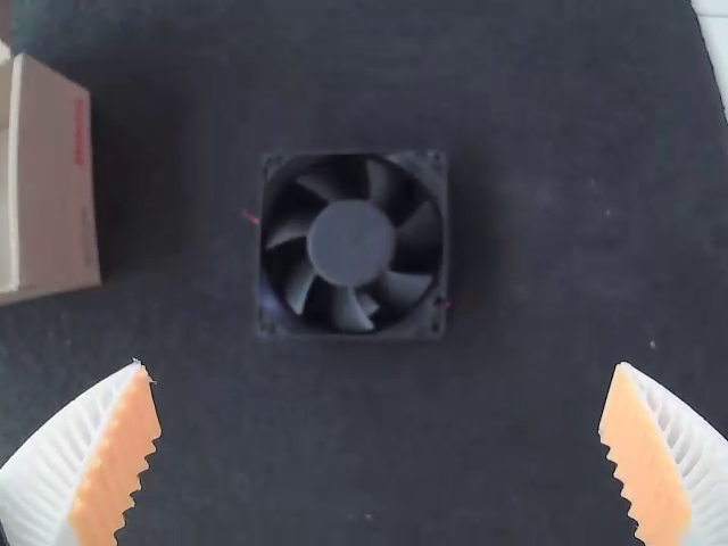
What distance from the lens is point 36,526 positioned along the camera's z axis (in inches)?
3.12

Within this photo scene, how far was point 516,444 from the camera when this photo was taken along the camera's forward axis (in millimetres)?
326

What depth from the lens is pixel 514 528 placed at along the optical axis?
1.071ft

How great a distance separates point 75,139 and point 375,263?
0.197 m

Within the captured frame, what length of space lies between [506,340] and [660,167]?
0.446ft

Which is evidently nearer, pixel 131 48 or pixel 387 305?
pixel 387 305

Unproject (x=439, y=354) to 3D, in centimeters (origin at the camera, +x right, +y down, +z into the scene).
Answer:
(3.5, 3.6, 32.9)

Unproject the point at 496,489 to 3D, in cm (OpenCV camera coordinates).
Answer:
(6.9, 11.3, 32.7)

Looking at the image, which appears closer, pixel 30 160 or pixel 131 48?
pixel 30 160

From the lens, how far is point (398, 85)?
33.2cm

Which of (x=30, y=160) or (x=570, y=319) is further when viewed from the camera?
(x=570, y=319)

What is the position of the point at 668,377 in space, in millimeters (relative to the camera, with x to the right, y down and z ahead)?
(170, 52, 320)

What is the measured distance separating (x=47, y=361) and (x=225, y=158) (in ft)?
0.567

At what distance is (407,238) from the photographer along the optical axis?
0.989 ft

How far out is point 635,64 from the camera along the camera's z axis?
32.2 centimetres

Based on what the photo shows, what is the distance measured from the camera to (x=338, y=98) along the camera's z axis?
0.334 meters

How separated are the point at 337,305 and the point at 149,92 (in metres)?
0.178

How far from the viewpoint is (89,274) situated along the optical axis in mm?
339

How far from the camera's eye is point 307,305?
0.989ft

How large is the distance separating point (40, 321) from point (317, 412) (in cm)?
18.8

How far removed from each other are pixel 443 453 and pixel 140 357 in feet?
0.592
